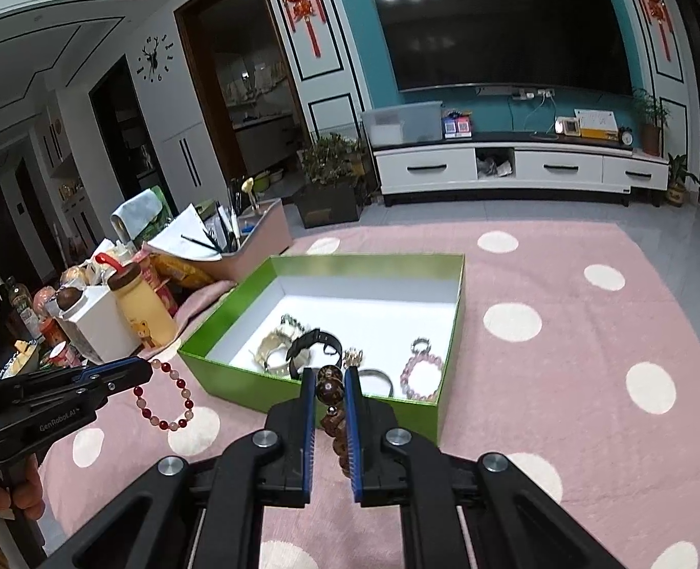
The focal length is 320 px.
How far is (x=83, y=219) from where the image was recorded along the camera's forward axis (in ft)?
9.34

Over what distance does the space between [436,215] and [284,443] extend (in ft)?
5.89

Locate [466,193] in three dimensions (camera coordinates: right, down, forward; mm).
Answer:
(721, -560, 1791)

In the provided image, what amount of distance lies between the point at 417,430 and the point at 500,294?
0.794 ft

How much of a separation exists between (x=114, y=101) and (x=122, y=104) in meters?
0.13

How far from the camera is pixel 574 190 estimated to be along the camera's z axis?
1510 millimetres

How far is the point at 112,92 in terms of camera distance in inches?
98.87

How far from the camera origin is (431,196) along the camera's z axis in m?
1.87

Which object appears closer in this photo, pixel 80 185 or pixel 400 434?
pixel 400 434

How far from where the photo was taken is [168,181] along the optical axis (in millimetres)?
2753

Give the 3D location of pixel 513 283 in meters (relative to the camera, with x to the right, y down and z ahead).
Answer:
(0.225, -0.003, 0.392)

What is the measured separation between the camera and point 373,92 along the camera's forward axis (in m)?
1.84

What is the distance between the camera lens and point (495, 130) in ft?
5.73

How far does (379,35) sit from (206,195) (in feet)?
6.91

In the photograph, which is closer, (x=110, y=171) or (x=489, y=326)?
(x=489, y=326)

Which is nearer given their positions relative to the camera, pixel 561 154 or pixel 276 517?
pixel 276 517

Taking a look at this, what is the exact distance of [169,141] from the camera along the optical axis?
2.46m
